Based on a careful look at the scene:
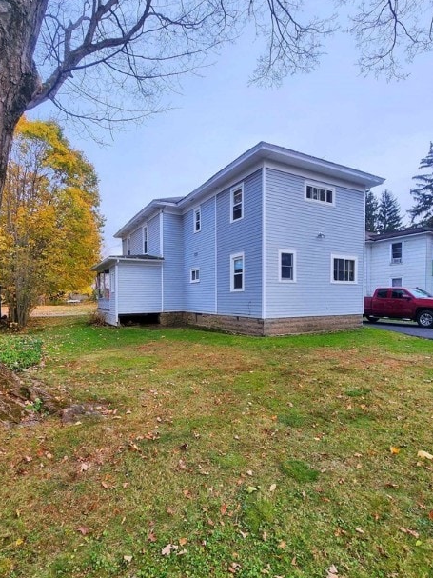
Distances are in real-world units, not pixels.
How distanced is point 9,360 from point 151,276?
365 inches

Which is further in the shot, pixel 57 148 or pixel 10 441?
pixel 57 148

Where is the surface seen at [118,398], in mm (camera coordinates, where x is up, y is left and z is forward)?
(-1621, 1450, 4398)

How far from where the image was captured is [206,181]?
41.2 feet

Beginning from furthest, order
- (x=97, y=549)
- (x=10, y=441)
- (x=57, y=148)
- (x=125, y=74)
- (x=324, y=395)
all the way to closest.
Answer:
(x=57, y=148) → (x=125, y=74) → (x=324, y=395) → (x=10, y=441) → (x=97, y=549)

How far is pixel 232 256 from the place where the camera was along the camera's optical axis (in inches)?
473

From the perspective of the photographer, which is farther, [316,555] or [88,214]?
[88,214]

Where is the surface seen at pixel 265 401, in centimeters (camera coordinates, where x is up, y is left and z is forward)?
(-164, -71, 444)

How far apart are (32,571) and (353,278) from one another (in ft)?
43.4

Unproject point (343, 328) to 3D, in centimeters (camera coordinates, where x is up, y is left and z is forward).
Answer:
(-163, -499, 1245)

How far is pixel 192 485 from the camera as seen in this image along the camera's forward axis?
8.25 ft

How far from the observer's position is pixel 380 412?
4044mm

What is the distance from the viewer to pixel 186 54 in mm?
6525

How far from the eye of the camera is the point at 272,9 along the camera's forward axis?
21.4 feet

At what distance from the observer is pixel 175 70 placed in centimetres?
657

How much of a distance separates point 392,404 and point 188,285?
11.6 meters

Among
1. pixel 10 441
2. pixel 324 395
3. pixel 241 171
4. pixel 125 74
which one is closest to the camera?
pixel 10 441

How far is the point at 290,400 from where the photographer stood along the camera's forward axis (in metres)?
4.47

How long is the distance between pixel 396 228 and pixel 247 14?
45399mm

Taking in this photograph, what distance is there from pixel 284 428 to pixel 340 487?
1080mm

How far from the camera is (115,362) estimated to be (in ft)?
22.0

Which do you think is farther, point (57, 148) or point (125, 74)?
point (57, 148)

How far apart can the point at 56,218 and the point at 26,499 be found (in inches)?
646
